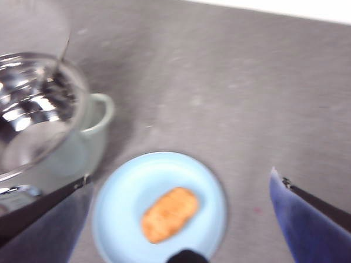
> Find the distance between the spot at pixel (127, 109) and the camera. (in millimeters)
542mm
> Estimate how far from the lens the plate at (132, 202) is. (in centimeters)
43.7cm
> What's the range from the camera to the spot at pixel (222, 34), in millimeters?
646mm
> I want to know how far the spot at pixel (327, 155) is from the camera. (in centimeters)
46.5cm
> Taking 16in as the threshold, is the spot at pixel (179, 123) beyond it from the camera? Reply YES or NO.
YES
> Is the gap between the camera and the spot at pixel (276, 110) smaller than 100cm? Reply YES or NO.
YES
